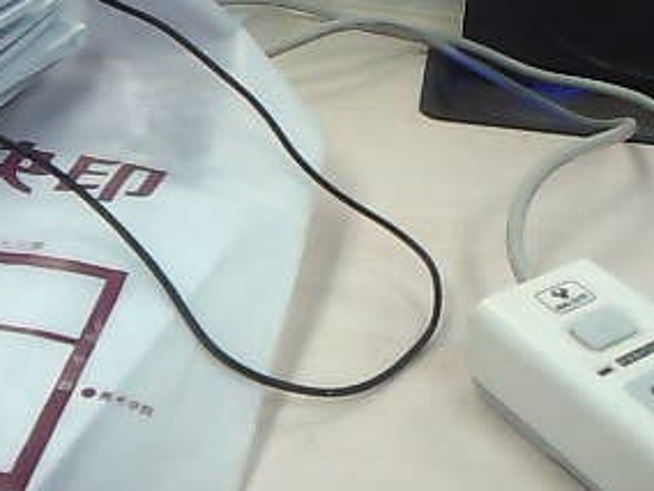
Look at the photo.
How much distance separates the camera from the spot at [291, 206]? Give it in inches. 15.5 inches
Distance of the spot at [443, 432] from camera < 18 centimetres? no
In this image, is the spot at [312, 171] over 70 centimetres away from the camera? no
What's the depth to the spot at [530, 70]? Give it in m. 0.561 metres
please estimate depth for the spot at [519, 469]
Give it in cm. 32.0 centimetres
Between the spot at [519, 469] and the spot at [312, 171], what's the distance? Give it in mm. 142 millimetres
